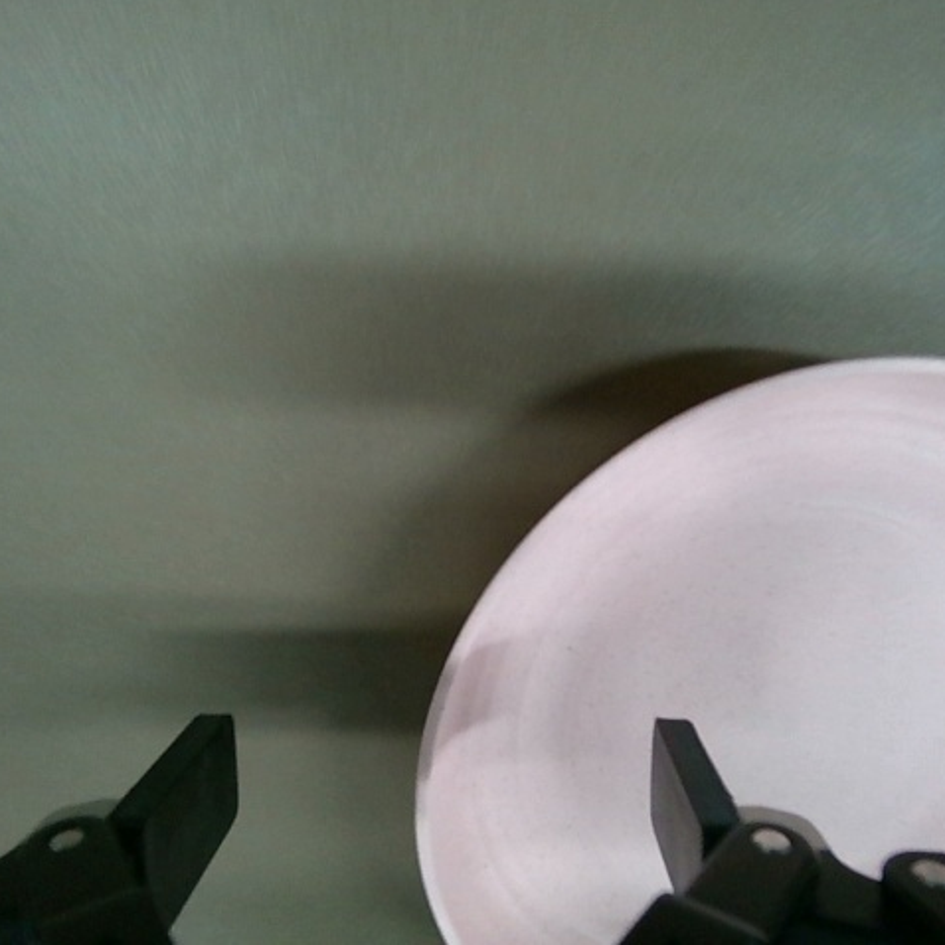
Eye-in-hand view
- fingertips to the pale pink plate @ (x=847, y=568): 12 centimeters
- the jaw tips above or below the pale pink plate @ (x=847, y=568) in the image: below
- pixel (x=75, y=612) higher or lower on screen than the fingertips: higher
